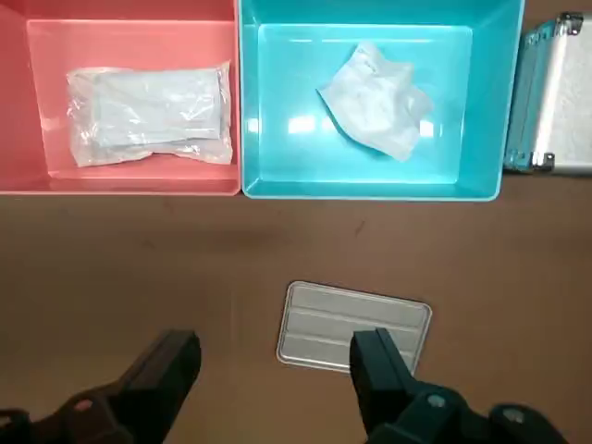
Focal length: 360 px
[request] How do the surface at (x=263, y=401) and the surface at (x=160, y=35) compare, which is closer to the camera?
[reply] The surface at (x=160, y=35)
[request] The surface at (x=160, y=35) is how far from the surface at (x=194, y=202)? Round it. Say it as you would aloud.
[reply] Twenty-four centimetres
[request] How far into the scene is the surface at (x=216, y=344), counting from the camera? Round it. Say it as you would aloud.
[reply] Sixty centimetres
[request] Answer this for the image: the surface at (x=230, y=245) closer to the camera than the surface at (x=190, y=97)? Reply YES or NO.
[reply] NO
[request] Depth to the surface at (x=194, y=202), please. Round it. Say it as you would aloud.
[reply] Fifty-five centimetres
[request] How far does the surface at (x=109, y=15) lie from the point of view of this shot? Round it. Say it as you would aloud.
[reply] Forty-eight centimetres
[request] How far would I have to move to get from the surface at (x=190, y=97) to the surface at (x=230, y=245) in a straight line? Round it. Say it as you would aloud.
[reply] Twenty-two centimetres
